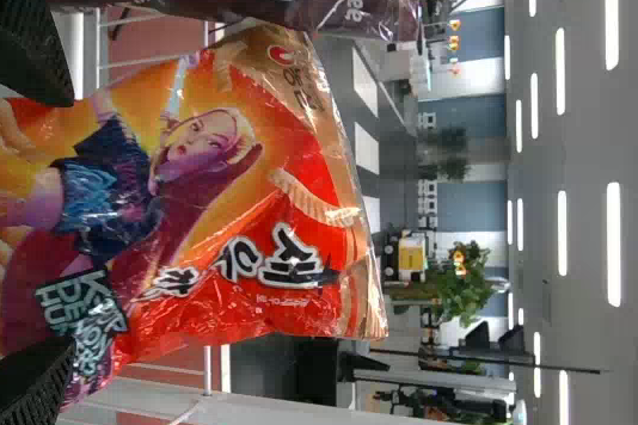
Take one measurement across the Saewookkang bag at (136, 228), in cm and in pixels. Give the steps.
True size ~ 12.9 cm
Edges: (109, 88), (161, 353)
Size in pixels = sqrt((161 - 109)**2 + (353 - 88)**2) = 270 px
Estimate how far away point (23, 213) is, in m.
0.198
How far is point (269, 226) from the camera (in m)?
0.203
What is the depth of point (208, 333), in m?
0.222
